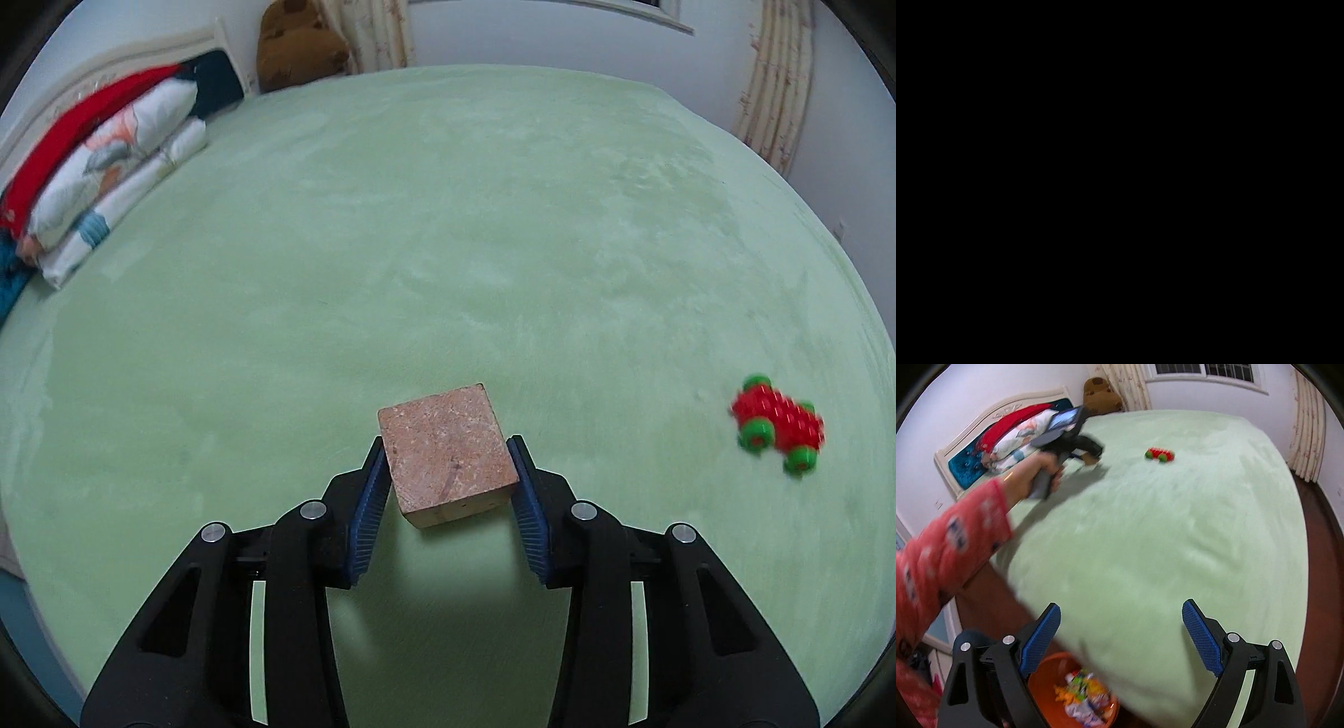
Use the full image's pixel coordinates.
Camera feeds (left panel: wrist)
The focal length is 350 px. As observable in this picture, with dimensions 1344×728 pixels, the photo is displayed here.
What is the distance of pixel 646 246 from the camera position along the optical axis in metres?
0.21

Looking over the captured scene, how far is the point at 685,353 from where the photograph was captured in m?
0.16

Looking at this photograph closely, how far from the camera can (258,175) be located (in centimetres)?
37.9

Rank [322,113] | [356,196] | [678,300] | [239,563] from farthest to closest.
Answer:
[322,113], [356,196], [678,300], [239,563]

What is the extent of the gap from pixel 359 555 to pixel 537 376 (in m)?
0.12

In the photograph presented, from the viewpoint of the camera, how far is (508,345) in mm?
170

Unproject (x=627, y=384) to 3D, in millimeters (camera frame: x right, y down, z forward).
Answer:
(86, 9, 151)

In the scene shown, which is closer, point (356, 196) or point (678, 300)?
point (678, 300)

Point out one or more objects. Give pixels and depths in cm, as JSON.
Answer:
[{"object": "brown wooden block", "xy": [446, 457], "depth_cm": 9.8}, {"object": "green bed", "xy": [504, 252], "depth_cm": 21.3}]

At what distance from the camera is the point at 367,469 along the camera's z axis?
0.10 m

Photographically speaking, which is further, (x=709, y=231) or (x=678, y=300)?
(x=709, y=231)

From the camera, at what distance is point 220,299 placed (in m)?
0.22

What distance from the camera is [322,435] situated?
5.81 inches

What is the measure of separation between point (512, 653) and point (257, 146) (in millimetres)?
798

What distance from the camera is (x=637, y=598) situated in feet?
0.30

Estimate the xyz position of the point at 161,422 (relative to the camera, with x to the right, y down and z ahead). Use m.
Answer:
(-0.179, 0.036, 0.156)

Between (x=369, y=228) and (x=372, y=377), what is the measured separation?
0.14 metres

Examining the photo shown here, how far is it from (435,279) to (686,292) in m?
0.17
